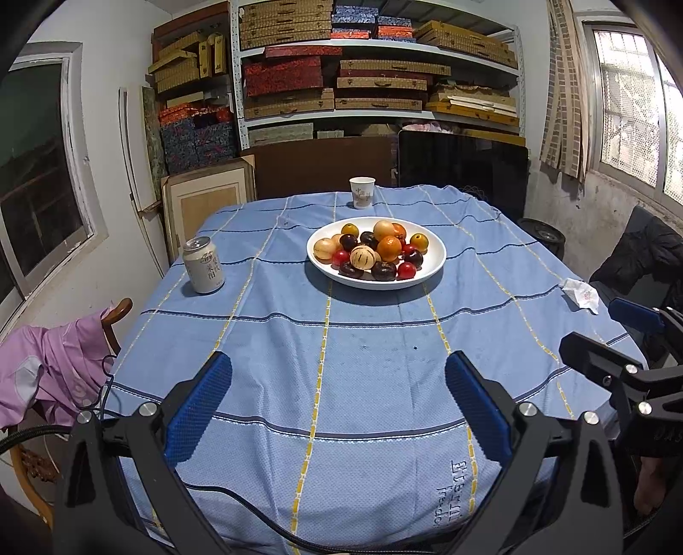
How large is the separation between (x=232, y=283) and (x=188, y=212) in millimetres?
1285

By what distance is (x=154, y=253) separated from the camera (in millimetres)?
1400

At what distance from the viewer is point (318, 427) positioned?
0.233 m

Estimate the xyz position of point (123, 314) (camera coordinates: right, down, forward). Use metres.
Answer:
(-0.584, 0.088, 0.538)

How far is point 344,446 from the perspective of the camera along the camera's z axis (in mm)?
214

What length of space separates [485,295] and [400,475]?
1.038 ft

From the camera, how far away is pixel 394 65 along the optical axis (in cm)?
117.2

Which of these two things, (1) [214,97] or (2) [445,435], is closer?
(2) [445,435]

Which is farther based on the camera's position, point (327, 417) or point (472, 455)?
point (327, 417)

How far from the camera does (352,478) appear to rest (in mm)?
184

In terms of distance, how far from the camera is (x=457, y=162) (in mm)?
1368

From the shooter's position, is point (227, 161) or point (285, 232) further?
point (227, 161)

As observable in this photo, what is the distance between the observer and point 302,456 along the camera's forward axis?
205 mm

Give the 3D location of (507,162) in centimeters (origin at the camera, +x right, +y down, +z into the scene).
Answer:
(114.4, -80.0, 136.7)

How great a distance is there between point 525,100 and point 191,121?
233.1 cm

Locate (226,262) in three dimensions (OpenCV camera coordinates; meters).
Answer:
(-0.236, -0.041, 0.520)

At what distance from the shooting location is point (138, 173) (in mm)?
1154

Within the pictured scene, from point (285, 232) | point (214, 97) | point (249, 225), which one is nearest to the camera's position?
point (285, 232)

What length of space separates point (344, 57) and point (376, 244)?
4.893 ft

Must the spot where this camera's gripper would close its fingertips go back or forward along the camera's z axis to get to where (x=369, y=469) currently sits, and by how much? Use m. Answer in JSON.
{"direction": "forward", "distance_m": 0.060}

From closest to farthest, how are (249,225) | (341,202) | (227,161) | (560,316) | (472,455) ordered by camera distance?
1. (472,455)
2. (560,316)
3. (249,225)
4. (341,202)
5. (227,161)

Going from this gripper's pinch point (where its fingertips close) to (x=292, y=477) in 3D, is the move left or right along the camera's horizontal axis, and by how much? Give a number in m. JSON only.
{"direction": "left", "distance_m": 0.040}

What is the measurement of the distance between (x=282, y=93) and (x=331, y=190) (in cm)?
67.5

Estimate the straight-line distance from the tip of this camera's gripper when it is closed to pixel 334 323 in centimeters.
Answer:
23.5

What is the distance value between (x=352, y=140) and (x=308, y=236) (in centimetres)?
108.1

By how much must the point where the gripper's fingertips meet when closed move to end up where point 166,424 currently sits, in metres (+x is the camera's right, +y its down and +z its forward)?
(-0.053, 0.010, -0.070)

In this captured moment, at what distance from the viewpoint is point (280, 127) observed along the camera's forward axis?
53.27 inches
